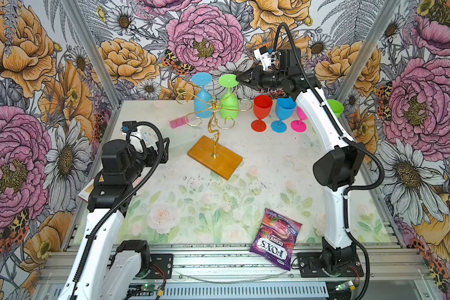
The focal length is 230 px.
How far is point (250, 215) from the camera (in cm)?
86.8
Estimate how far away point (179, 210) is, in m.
0.878
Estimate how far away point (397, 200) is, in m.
0.890
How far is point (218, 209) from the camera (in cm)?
87.7
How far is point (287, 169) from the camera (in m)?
0.998
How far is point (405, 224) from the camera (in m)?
0.846
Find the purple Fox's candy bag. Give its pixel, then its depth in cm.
(274, 240), 78.6 cm
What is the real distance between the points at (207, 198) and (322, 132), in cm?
51.4
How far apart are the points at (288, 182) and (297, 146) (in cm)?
18.7
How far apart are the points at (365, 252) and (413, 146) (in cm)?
41.1
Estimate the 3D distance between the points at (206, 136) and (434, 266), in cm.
90.3
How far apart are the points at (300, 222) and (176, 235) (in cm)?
44.4
